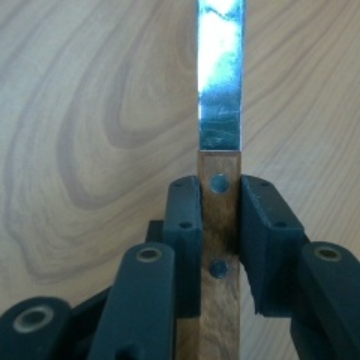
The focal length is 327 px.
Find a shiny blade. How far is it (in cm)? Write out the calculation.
Location: (219, 83)
Edge pixels: (198, 75), (242, 75)
Span in the image = 242 - 198 = 44 px
Actual span ≈ 1.2 cm
Depth = focal length * actual span / span in the image = 327 * 1.2 / 44 = 8.9 cm
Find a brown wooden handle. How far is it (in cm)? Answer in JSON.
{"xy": [219, 225], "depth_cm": 9.4}
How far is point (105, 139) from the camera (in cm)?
12.4
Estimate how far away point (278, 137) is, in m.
0.150
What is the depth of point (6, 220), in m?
0.112
